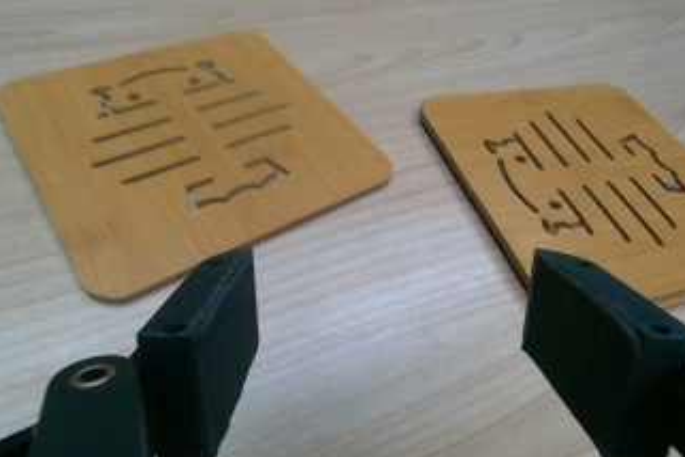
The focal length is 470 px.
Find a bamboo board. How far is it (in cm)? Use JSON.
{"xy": [186, 146], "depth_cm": 20.9}
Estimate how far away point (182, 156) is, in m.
0.204
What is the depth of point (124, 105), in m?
0.219
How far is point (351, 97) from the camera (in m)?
0.251
